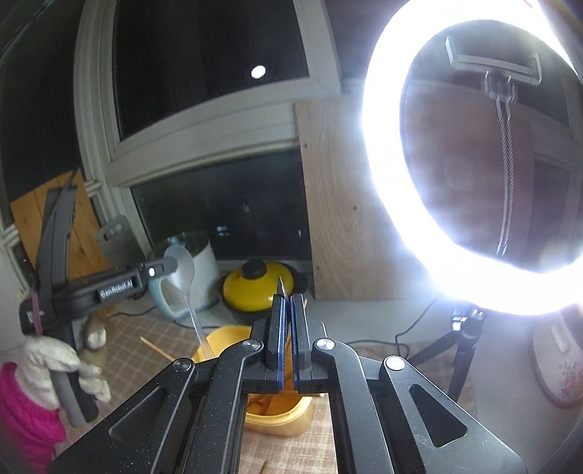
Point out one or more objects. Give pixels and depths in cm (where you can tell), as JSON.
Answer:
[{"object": "yellow holder", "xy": [277, 408]}, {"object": "white plastic spoon", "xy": [181, 263], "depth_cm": 23.4}]

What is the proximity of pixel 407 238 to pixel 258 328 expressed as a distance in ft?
0.505

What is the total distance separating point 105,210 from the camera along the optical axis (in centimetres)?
55.7

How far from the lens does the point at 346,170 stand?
369mm

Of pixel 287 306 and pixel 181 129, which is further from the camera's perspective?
pixel 181 129

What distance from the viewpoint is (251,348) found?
7.6 cm

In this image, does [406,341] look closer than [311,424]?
No

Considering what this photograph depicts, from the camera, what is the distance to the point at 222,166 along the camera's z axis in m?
0.516

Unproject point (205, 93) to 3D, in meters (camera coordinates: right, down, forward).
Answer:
(-0.185, -0.335, 0.399)

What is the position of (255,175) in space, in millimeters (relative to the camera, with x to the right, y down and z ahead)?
(-77, -159, 511)

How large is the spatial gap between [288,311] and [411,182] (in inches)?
5.31

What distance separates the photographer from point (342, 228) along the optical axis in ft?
1.347

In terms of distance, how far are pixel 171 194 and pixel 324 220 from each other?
45.8 cm

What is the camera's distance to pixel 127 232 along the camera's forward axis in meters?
0.617

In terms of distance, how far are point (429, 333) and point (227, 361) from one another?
41.2cm

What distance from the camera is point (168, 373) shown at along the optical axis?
0.058 m

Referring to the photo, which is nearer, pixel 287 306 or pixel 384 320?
pixel 287 306

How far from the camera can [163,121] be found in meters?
0.425
